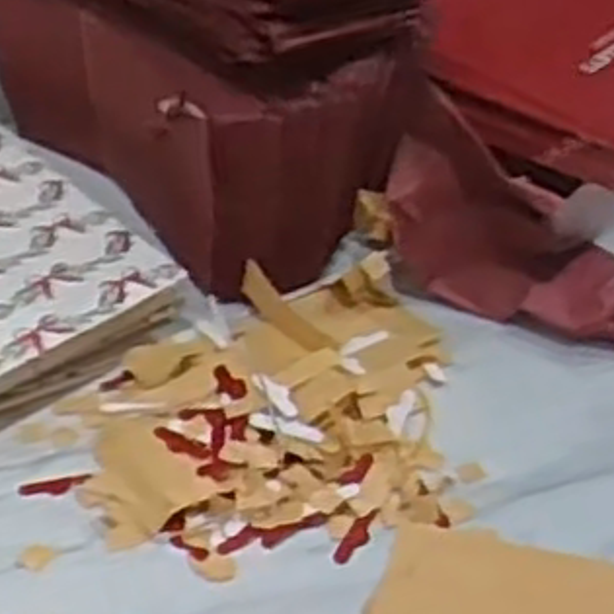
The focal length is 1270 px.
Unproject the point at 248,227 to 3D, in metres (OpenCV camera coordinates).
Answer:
(-0.025, -0.033, 0.550)

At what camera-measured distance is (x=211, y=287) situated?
57.7 cm

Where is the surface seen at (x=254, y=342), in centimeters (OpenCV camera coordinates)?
(-2.2, 1.5, 54.3)

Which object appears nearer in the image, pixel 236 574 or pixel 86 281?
pixel 236 574

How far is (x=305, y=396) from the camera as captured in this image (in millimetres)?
509

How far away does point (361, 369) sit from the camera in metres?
0.527

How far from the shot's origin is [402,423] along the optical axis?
0.516 m

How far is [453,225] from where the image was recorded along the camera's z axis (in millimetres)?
589

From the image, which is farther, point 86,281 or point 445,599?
point 86,281

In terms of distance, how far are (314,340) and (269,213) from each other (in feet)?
0.192

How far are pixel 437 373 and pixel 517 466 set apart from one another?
57 mm

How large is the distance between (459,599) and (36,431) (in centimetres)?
18.9

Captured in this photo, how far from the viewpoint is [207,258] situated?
22.69 inches

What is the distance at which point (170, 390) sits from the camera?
52.9cm

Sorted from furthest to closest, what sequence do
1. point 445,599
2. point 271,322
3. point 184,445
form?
point 271,322 → point 184,445 → point 445,599

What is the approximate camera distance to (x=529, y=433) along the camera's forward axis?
1.686ft

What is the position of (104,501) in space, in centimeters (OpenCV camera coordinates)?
(-7.6, 7.3, 48.0)

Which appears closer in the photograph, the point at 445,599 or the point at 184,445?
the point at 445,599

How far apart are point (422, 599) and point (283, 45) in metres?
0.222

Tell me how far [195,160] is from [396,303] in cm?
10.9

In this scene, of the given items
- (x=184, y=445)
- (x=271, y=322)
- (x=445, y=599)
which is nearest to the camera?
(x=445, y=599)

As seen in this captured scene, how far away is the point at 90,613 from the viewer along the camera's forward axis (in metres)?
0.453

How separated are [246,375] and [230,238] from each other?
0.206ft
